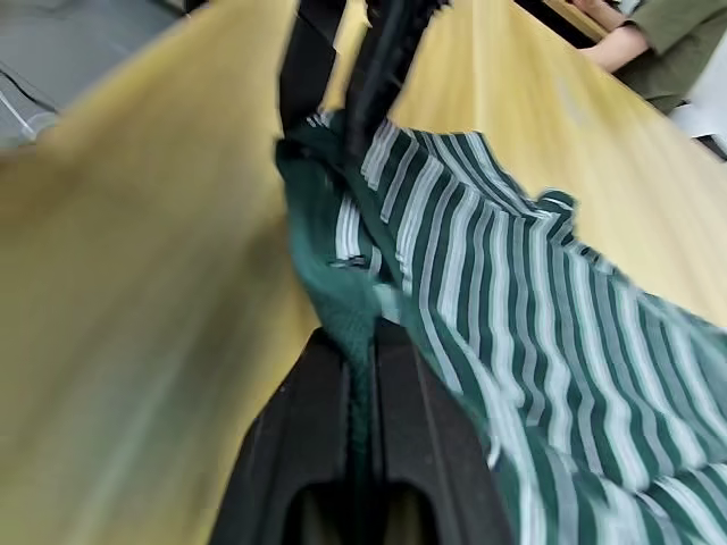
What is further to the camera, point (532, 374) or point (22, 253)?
point (532, 374)

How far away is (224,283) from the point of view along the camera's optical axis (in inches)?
6.21

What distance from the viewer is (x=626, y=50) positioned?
795 millimetres

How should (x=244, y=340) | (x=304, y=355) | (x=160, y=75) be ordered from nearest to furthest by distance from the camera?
(x=304, y=355) → (x=244, y=340) → (x=160, y=75)

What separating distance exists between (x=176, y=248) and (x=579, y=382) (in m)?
0.22

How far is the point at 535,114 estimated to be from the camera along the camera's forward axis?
41.9 cm

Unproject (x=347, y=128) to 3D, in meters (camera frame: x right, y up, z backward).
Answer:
(-0.008, 0.082, -0.171)

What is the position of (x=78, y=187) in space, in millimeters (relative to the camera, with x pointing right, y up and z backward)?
(-127, 47, -153)

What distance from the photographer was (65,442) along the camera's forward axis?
0.11 metres

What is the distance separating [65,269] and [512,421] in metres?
0.20

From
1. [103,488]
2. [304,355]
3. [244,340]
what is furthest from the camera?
[244,340]

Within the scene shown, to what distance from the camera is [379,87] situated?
161 millimetres

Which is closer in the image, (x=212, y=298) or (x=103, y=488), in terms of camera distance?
(x=103, y=488)

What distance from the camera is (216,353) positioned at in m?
0.14

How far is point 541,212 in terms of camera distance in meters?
0.28

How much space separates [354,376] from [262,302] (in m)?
0.10

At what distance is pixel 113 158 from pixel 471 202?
21.1 cm

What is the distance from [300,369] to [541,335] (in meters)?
0.17

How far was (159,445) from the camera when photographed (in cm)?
11.9

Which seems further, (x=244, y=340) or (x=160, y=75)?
(x=160, y=75)

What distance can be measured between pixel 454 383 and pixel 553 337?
87 mm

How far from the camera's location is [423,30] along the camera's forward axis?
6.38 inches

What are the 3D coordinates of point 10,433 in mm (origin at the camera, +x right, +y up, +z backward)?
(-110, -43, -104)
